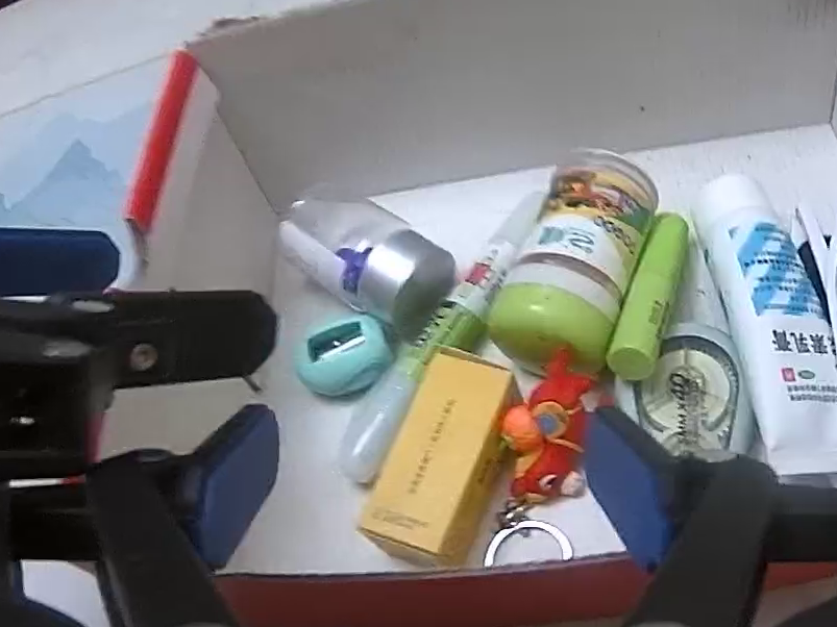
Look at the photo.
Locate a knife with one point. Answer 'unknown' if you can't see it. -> unknown
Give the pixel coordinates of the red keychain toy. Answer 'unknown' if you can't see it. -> (546, 436)
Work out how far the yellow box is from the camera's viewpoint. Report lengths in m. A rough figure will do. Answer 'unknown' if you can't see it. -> 0.25 m
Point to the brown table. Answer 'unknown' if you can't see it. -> unknown
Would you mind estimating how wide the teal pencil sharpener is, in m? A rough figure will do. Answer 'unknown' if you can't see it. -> 0.04 m
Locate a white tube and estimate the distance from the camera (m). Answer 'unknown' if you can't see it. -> (776, 322), 0.25 m
